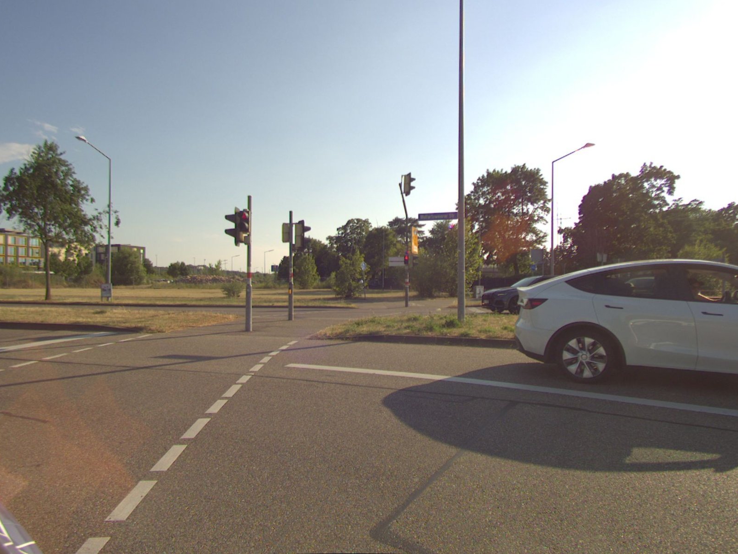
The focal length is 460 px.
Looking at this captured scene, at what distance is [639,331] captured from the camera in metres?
5.89

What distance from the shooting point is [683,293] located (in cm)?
682

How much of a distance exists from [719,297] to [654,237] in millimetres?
55187

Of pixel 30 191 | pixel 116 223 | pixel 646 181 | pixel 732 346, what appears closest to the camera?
pixel 732 346

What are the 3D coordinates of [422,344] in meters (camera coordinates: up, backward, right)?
(-1.36, -9.62, 1.12)

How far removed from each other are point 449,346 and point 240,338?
4.90m

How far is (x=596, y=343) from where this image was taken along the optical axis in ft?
19.9

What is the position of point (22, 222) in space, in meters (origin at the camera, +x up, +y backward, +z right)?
(3.65, -31.06, -24.00)

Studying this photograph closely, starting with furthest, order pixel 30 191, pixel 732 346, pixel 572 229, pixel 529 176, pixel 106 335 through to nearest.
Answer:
pixel 529 176
pixel 572 229
pixel 30 191
pixel 106 335
pixel 732 346

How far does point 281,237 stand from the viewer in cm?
1496

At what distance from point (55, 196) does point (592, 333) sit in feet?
114

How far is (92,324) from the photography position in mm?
12217

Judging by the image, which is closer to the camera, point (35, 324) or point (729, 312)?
point (729, 312)

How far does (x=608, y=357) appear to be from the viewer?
605cm

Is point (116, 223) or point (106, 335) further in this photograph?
point (116, 223)

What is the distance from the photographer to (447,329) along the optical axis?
411 inches

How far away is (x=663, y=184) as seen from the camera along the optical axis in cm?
5607

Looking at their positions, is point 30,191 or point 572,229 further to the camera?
point 572,229

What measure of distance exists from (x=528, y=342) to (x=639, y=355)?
130 centimetres

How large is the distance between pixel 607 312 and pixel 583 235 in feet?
205

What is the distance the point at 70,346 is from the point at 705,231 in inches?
3683

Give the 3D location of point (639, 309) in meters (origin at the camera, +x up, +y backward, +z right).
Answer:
(-0.39, -5.90, 3.39)

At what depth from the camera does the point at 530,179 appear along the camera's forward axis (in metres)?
72.2
